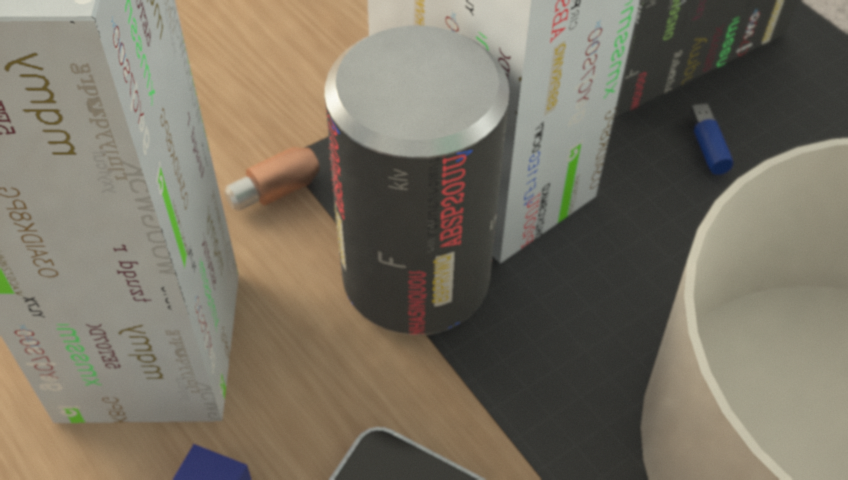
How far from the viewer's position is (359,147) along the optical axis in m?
0.352

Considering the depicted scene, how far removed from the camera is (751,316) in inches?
17.48

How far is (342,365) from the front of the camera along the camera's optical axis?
1.421 ft

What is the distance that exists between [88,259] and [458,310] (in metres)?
0.162

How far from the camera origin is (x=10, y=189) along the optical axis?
0.979 feet

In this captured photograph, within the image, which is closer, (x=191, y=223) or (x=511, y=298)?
(x=191, y=223)

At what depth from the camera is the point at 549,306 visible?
451 millimetres

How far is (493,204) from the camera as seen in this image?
1.299ft

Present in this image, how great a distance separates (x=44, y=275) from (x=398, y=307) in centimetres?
14.4

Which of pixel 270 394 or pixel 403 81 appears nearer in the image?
pixel 403 81

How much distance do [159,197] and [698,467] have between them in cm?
19.8

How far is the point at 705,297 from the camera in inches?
16.82

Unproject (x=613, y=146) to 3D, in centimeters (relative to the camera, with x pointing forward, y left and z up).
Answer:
(50.9, -9.5, 4.7)

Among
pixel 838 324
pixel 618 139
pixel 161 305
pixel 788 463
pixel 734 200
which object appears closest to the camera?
pixel 161 305

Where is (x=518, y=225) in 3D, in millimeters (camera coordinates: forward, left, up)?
(451, -42, 6)

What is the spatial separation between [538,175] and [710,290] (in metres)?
0.086

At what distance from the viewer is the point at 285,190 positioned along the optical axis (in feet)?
1.565
